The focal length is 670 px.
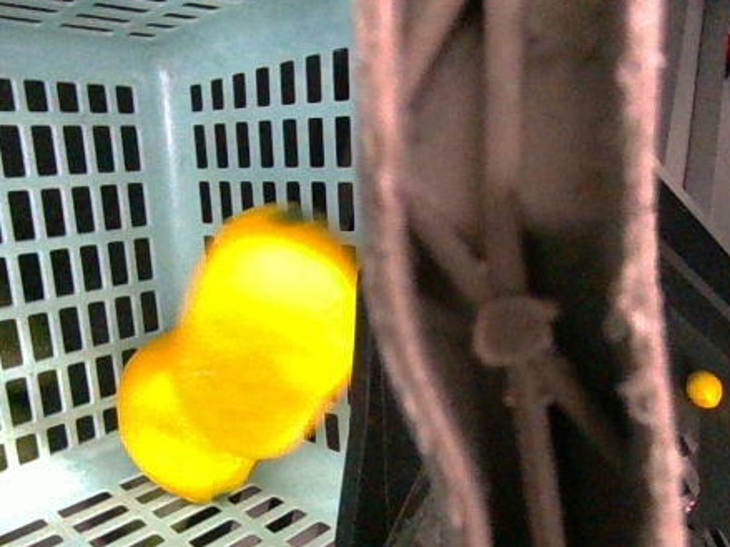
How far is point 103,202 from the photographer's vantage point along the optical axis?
31.6cm

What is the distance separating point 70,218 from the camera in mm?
304

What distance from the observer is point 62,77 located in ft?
0.983

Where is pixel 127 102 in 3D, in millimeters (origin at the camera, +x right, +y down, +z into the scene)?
(-110, -79, 321)

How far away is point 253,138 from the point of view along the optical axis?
0.296 metres

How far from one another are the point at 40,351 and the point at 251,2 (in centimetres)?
17.5

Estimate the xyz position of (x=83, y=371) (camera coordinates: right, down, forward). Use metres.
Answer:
(-0.130, 0.046, 0.313)

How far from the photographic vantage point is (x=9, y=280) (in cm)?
28.8

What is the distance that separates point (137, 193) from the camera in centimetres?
32.7

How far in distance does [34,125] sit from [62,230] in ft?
0.147

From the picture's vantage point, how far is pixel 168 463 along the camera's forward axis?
0.962 feet

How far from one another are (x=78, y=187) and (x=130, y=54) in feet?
0.212

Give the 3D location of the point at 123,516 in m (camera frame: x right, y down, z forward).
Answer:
(-0.105, 0.107, 0.290)

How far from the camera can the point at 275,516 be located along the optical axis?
0.953ft

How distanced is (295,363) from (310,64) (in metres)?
0.119

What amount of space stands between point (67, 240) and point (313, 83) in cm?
13.1

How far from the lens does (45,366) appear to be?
0.302m

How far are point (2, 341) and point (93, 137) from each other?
9.8 cm
